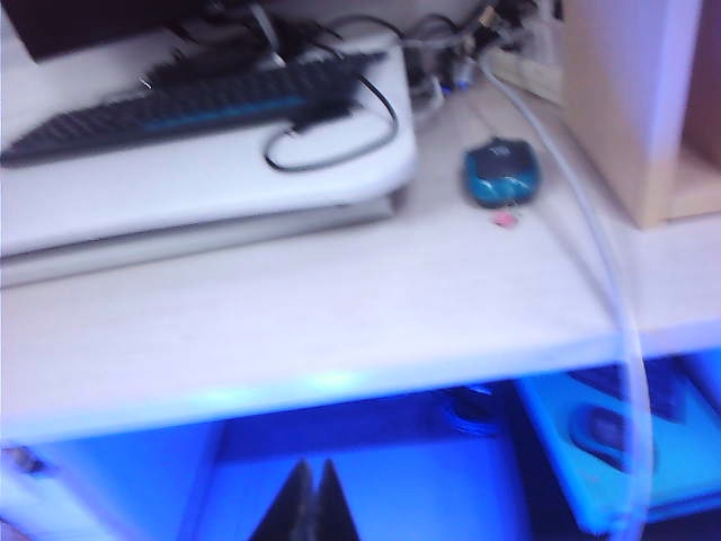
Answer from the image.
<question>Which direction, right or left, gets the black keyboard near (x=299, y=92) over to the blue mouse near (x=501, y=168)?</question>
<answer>right</answer>
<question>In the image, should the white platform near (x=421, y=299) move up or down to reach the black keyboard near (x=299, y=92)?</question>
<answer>up</answer>
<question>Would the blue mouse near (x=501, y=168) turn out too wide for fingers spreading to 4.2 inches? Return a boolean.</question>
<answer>false</answer>
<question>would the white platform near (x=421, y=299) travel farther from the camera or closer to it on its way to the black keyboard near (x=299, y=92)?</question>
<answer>farther</answer>
